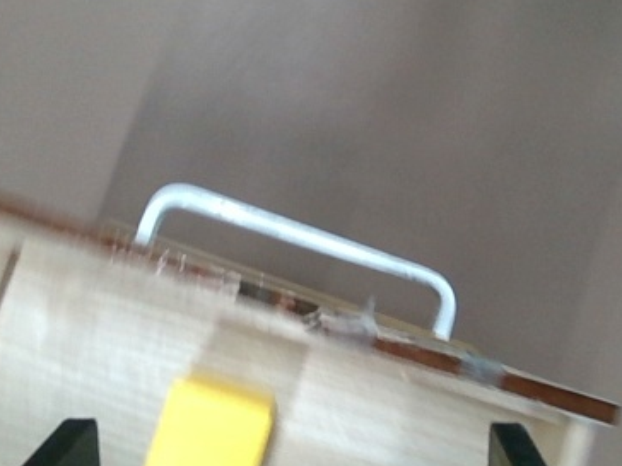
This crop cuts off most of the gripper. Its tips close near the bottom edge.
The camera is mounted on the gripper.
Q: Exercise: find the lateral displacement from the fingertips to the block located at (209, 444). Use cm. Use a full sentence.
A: Relative to the jaws, the side-to-side position of the block located at (209, 444) is 4.9 cm to the left.
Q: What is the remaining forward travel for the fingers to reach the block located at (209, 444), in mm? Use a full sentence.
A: Counting only the direction the gripper points, the block located at (209, 444) is ahead of the jaw tips by 143 mm.
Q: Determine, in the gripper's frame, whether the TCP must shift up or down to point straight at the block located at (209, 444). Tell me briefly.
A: Move the gripper down.
